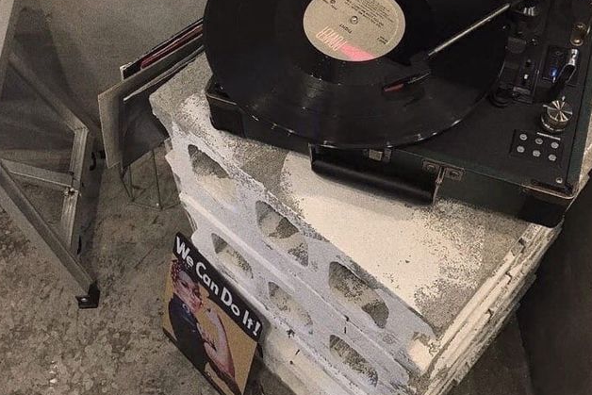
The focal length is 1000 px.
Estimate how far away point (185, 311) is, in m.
1.30
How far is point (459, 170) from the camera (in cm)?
89.2
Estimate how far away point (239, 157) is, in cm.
97.3
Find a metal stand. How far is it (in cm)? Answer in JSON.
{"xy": [133, 189], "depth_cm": 154.3}
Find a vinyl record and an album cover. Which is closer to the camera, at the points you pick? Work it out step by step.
Vinyl record: pixel (352, 33), depth ≈ 94.8 cm
Album cover: pixel (209, 322), depth ≈ 126.8 cm
Depths: 94.8 < 126.8
Answer: vinyl record
